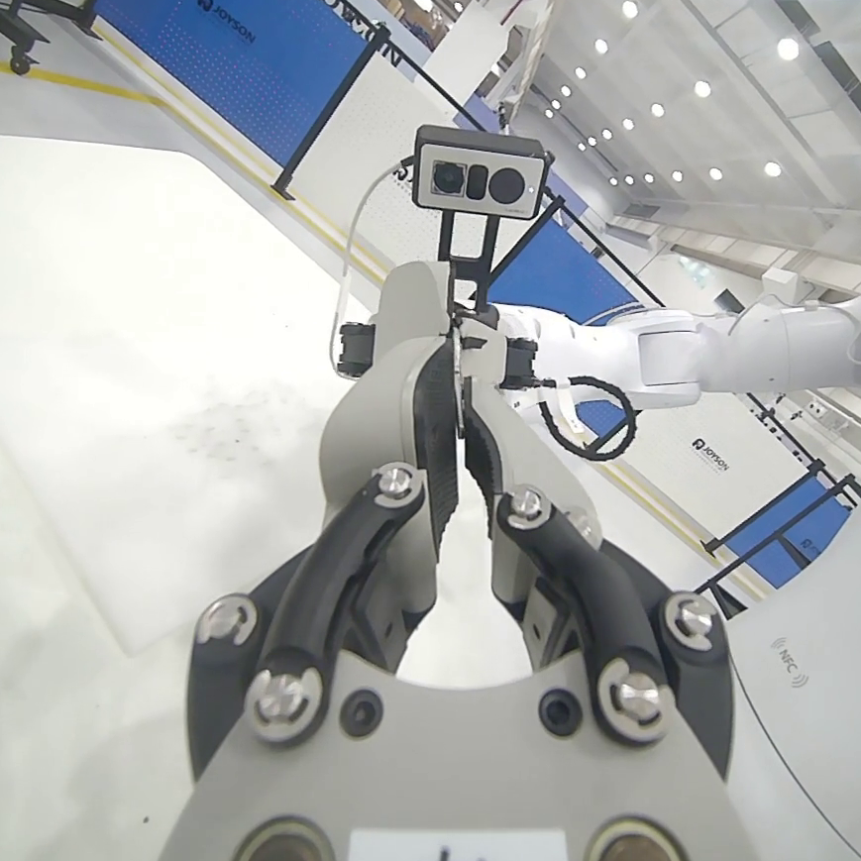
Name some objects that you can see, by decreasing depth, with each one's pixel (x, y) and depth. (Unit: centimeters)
- white partition panel: [711, 458], 366.8 cm
- blue partition panel: [553, 271], 330.7 cm
- white partition panel: [376, 125], 297.4 cm

